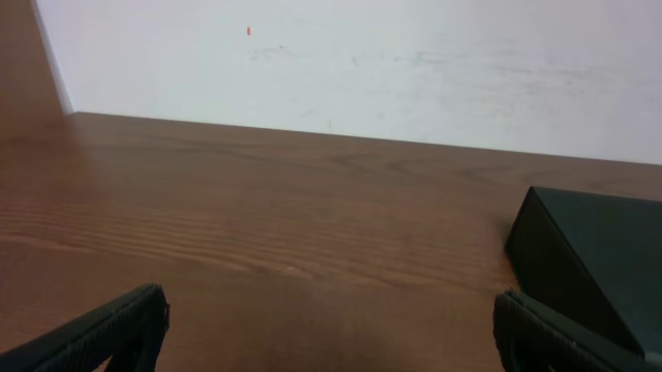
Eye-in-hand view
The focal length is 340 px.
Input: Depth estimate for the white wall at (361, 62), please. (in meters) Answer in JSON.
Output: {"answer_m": 0.547}
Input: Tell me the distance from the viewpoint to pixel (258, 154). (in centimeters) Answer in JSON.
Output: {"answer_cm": 53.6}
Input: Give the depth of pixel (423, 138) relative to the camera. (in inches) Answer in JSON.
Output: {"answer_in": 24.0}
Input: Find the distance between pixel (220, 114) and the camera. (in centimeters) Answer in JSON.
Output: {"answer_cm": 62.0}
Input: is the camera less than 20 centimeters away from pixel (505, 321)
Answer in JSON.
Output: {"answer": true}
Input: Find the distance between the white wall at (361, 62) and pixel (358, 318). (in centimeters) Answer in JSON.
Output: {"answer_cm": 41.0}
